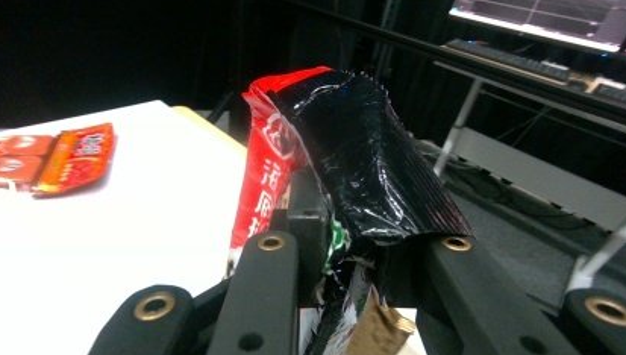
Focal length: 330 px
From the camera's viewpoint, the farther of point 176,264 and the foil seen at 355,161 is point 176,264.
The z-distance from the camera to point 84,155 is 53.5 cm.
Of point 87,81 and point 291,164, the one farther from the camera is point 87,81.
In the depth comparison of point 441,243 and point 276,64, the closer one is point 441,243.
